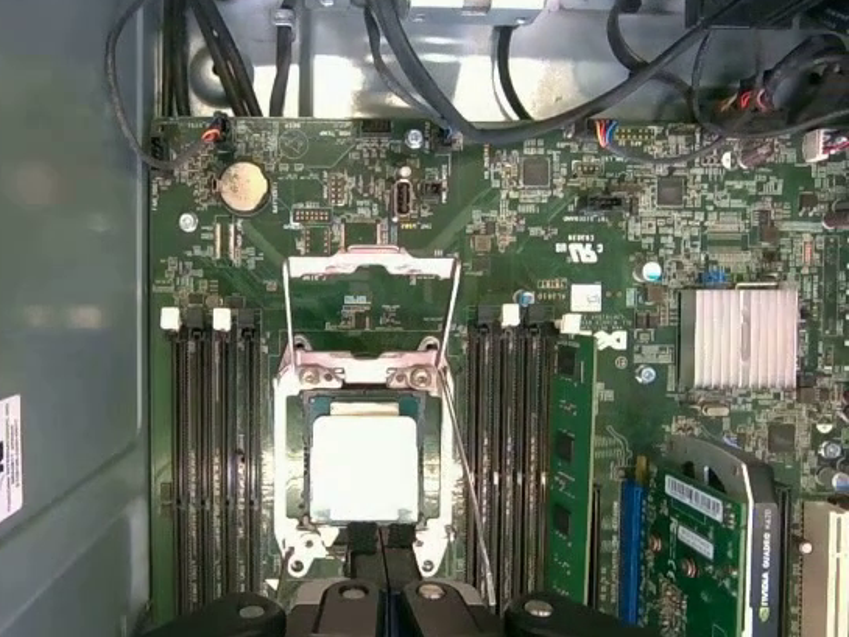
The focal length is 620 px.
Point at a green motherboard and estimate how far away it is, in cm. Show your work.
Pixel: (584, 248)
Edges: (485, 589), (506, 148)
Size in the image = sqrt((506 - 485)^2 + (589 - 148)^2) = 441 px
Physical size: about 18.7 cm
Depth = focal length * physical size / size in the image = 620 * 18.7 / 441 = 26.3 cm
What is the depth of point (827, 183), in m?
0.262
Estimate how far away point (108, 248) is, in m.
0.220
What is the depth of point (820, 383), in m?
0.265
